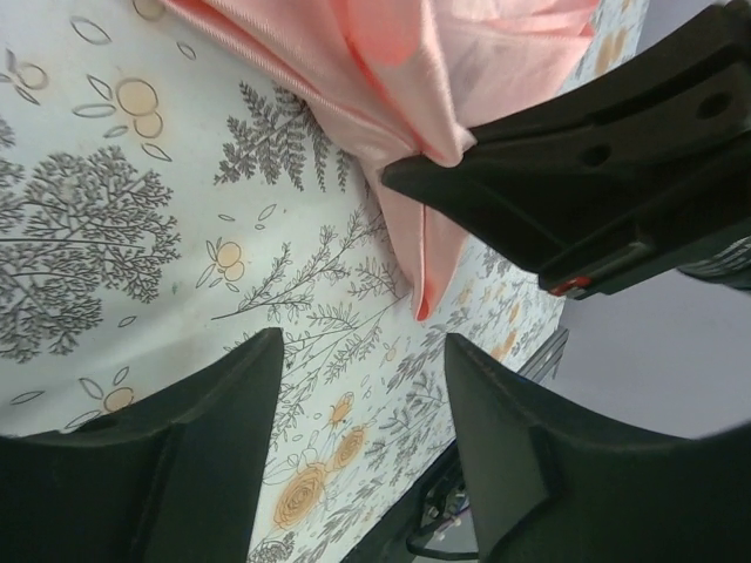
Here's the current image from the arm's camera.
What's the along-axis gap between the gripper tips and the pale salmon cloth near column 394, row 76? No need to be exact.
About 6 cm along the axis.
